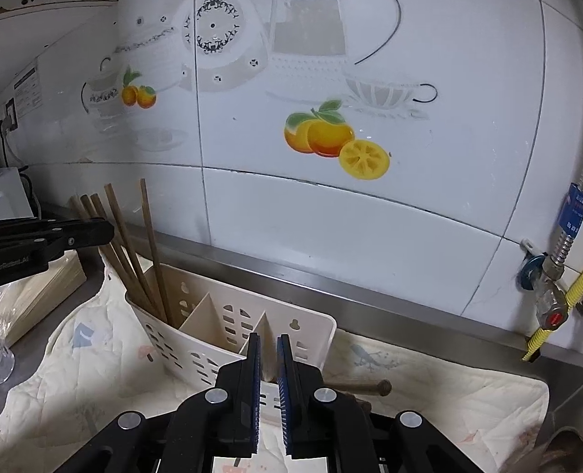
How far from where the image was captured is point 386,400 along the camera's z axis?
28.5 cm

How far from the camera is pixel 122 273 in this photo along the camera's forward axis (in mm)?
226

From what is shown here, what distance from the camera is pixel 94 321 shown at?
336mm

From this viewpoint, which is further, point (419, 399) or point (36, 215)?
point (36, 215)

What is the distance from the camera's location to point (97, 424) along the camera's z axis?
0.712 ft

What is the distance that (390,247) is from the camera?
0.272m

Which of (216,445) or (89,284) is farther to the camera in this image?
(89,284)

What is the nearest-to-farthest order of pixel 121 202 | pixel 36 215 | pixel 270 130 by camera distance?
pixel 270 130, pixel 121 202, pixel 36 215

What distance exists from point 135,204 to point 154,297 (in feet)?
0.605

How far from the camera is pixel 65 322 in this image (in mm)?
316

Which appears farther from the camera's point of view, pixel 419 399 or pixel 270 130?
pixel 419 399

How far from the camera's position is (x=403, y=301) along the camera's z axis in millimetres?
291

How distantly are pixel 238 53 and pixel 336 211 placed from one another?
0.185 metres

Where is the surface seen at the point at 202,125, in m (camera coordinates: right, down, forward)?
(-0.092, -0.123, 0.274)

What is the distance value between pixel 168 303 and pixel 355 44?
318mm

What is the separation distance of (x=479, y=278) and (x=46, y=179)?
31.26 inches

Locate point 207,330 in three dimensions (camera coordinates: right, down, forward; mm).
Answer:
(-88, 98, 274)

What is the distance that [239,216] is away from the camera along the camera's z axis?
0.320m

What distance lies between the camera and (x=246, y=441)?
0.058 meters

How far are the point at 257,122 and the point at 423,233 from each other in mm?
191

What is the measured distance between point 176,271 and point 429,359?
1.005 ft

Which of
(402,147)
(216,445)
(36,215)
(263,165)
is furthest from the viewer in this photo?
(36,215)

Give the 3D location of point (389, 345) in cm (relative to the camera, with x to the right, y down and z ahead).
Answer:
(11.8, 12.4, 29.5)
